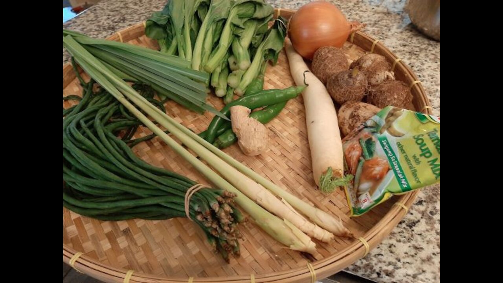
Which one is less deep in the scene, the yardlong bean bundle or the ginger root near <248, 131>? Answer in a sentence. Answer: Looking at the yardlong bean bundle and the ginger root near <248, 131>, the camera sits closer to the yardlong bean bundle.
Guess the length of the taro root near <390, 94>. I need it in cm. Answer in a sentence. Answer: At its longest, the taro root near <390, 94> measures roughly 6.1 cm.
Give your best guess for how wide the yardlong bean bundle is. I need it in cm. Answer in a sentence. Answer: The real width of the yardlong bean bundle is roughly 14.6 cm.
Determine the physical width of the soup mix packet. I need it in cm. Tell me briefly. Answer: The soup mix packet is approximately 9.7 cm in width.
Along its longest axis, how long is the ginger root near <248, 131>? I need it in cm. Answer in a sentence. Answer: Based on the photo, the length of the ginger root near <248, 131> is estimated at 7.3 cm.
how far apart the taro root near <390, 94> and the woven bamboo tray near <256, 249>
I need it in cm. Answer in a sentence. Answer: The vector from the taro root near <390, 94> to the woven bamboo tray near <256, 249> has a length of 27.6 cm.
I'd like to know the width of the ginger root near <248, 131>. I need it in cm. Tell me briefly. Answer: Edge to edge, the ginger root near <248, 131> spans 3.9 cm.
